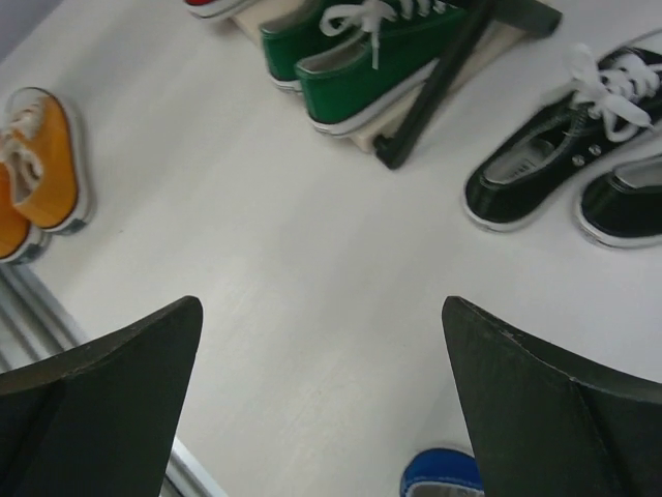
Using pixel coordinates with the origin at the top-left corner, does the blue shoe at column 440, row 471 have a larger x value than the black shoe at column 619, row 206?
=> No.
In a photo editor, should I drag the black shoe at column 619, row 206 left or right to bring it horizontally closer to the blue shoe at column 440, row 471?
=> Left.
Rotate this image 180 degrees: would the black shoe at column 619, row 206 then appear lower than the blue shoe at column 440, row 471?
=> Yes.
